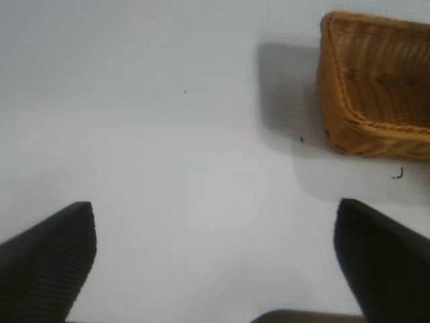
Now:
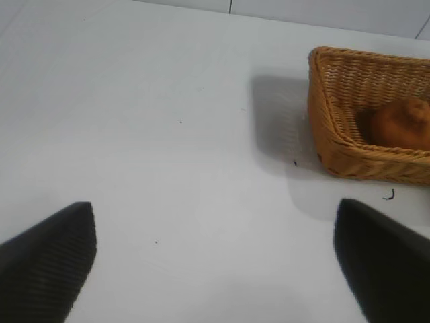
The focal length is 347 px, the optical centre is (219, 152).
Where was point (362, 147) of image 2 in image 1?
[374, 125]
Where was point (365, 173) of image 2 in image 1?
[375, 151]
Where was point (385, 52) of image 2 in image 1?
[402, 17]
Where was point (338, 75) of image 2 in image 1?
[351, 44]
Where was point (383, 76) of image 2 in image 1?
[400, 45]
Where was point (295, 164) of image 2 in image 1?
[302, 140]
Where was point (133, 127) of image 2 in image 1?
[132, 99]
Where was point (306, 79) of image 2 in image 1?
[316, 47]
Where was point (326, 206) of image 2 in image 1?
[331, 184]
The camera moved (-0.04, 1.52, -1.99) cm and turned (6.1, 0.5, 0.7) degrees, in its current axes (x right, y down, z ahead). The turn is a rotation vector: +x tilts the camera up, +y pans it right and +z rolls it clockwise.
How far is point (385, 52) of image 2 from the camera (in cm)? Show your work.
Match in image 1: (402, 17)
Lens distortion: small
Corrected for the turn = (402, 17) rotated by (-6.1, -0.5, -0.7) degrees = (391, 56)
Disparity in x = 391 − 385 = 6 px, too small to triangulate
Estimated depth ≈ 68.1 cm
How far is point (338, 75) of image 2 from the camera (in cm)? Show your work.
Match in image 1: (351, 44)
Lens distortion: small
Corrected for the turn = (351, 44) rotated by (-6.1, -0.5, -0.7) degrees = (343, 82)
Disparity in y = 82 − 75 = 7 px, too small to triangulate
Estimated depth ≈ 51.7 cm
